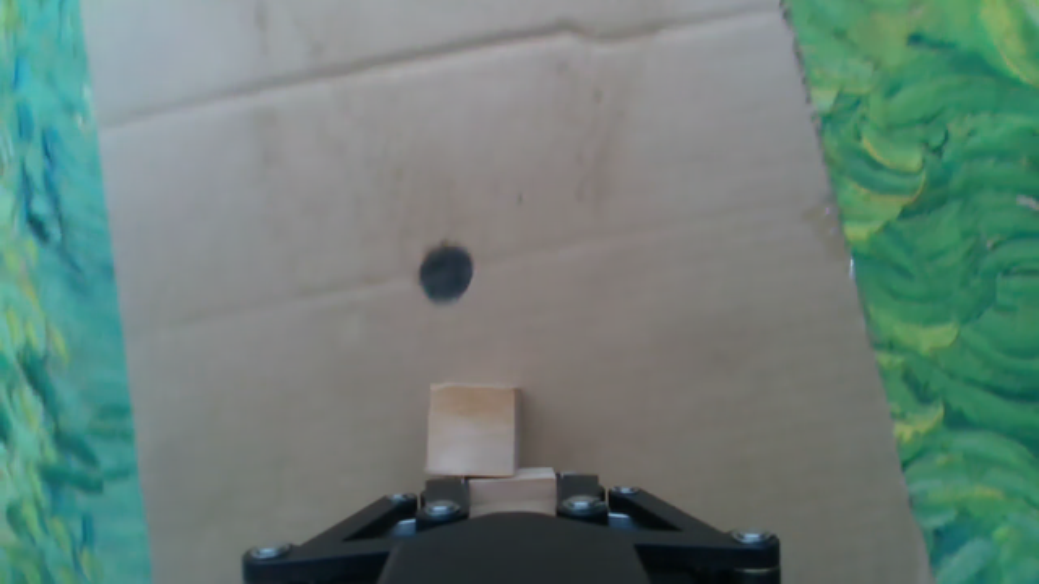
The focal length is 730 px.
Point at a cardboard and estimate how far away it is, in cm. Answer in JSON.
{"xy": [575, 137], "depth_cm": 29.3}
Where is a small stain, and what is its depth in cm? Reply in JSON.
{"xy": [445, 273], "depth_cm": 29.0}
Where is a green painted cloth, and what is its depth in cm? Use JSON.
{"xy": [921, 65], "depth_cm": 29.7}
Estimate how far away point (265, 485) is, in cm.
28.5
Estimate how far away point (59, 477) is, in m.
0.293
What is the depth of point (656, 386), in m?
0.281
